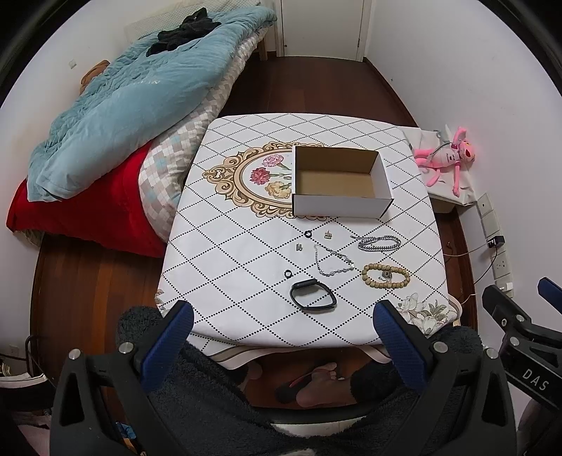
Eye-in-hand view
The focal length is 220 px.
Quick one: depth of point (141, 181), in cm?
42.4

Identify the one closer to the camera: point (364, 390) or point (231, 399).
point (231, 399)

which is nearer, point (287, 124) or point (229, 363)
point (229, 363)

